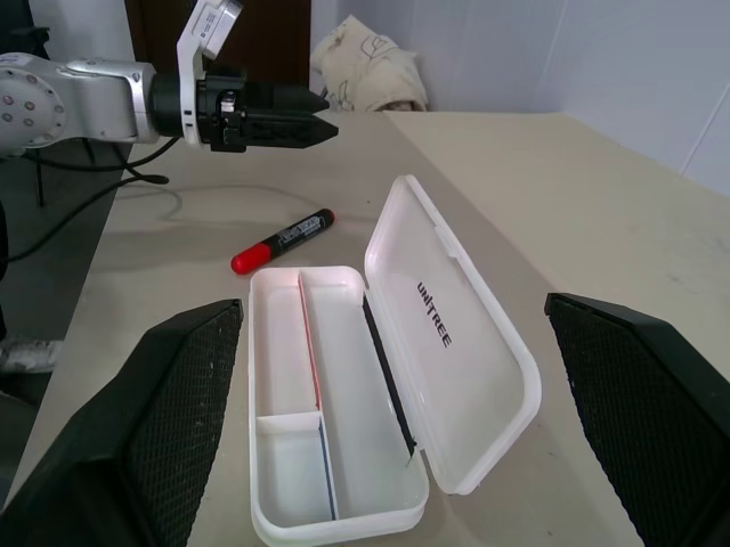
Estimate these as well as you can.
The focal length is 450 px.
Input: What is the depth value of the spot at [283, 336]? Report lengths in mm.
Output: 306 millimetres
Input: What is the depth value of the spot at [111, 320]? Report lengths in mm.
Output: 302 millimetres
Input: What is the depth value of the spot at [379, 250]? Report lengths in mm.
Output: 331 millimetres
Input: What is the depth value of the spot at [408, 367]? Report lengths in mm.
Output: 265 millimetres
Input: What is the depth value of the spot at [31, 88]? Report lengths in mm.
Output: 298 millimetres
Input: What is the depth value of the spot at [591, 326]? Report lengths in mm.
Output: 85 millimetres
